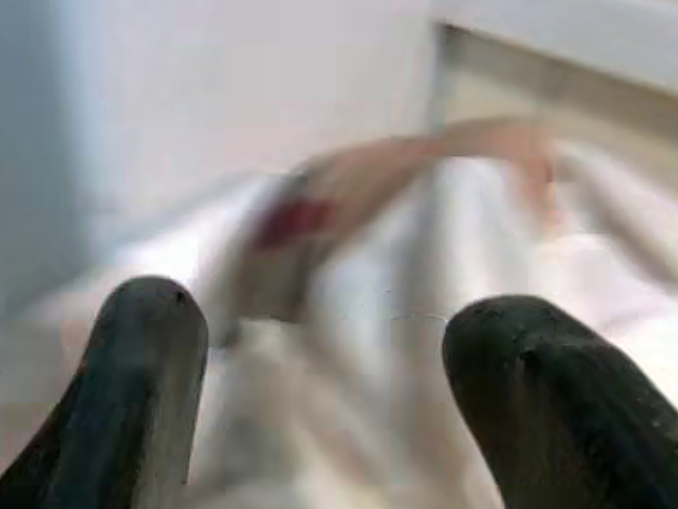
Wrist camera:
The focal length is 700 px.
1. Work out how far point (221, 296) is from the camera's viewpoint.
about 21.9 centimeters
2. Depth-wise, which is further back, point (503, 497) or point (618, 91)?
point (618, 91)
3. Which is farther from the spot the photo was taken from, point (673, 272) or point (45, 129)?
point (45, 129)
